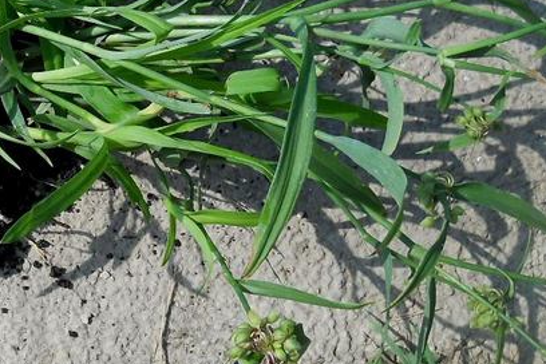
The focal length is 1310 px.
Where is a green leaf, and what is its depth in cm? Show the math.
Position in the image: (289, 158)
Edge pixels: (246, 276), (308, 30)
Size in the image = √((308 − 246)² + (276 − 30)²) = 254 px
Actual size ≈ 13.8 cm
Distance from the camera = focal length × actual size ÷ size in the image = 1310 × 13.8 ÷ 254 = 71.2 cm
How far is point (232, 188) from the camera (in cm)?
99.8
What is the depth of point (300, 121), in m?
0.717
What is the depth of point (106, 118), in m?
0.864
